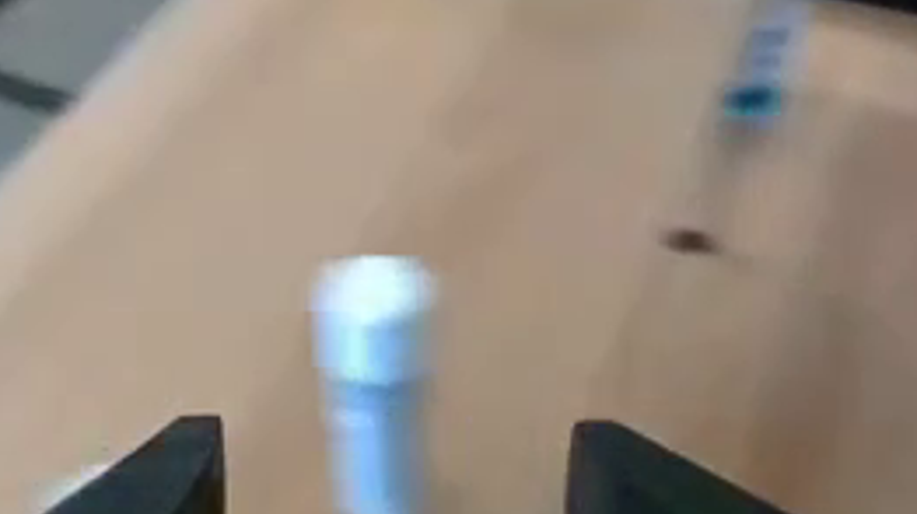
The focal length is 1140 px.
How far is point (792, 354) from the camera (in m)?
0.466
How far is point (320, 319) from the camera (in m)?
0.303
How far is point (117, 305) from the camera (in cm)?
31.4
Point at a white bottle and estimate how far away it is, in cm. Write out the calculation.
Position in the image: (376, 382)
Opposite edges: (323, 391), (421, 391)
Apparent size = 421 - 323 = 98 px
Physical size ≈ 2.1 cm
Depth = focal length · physical size / apparent size = 1140 · 2.1 / 98 = 24.4 cm
